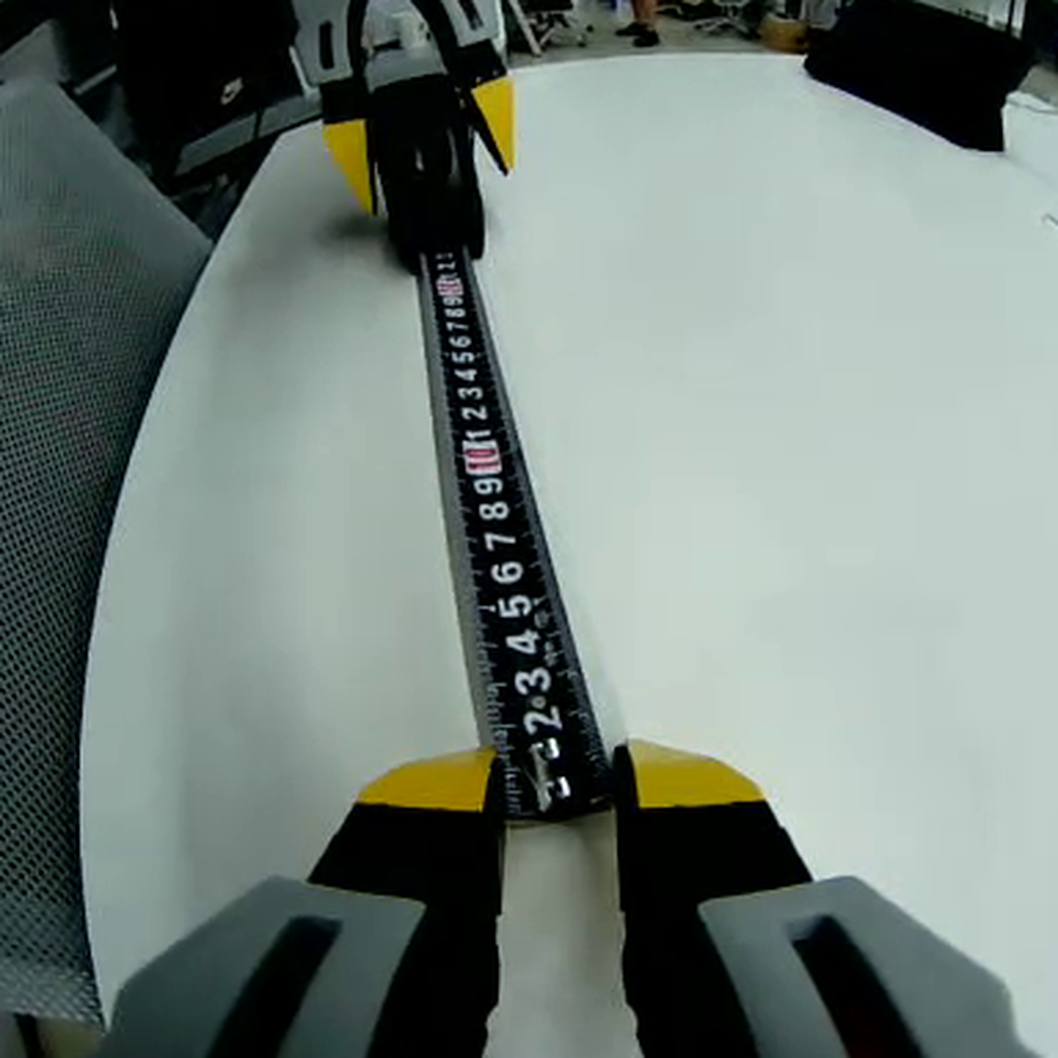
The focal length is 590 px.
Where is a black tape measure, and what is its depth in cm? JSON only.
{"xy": [541, 728], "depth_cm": 12.2}
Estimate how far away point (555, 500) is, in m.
0.173
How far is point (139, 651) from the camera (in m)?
0.153
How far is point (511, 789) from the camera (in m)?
0.108
